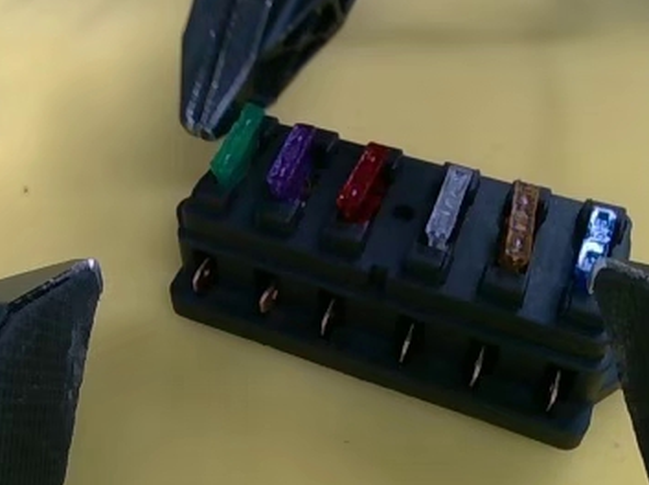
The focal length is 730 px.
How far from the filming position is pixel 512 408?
0.142 meters

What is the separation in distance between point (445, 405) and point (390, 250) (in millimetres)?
34

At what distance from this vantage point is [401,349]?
0.147 metres

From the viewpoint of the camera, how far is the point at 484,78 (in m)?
0.216

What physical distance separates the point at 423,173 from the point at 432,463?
58 millimetres

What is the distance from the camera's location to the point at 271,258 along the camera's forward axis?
0.145 meters

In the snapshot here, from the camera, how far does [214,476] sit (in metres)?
0.140

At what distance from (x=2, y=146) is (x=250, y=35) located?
9.0 cm

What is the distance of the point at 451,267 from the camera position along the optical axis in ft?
0.454

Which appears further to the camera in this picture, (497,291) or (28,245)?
(28,245)

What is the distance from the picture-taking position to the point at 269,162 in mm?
153

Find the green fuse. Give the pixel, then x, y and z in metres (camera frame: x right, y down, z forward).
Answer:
(236, 142), at (-0.019, -0.021, 0.150)

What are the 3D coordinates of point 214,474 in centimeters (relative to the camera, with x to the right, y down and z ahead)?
(-2.1, 4.5, 14.0)

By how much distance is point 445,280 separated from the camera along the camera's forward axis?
0.137 metres

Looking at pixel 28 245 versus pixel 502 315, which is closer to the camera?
pixel 502 315

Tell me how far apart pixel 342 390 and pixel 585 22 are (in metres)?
0.153

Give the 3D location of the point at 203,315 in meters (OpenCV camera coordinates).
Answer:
(-0.027, 0.016, 0.158)
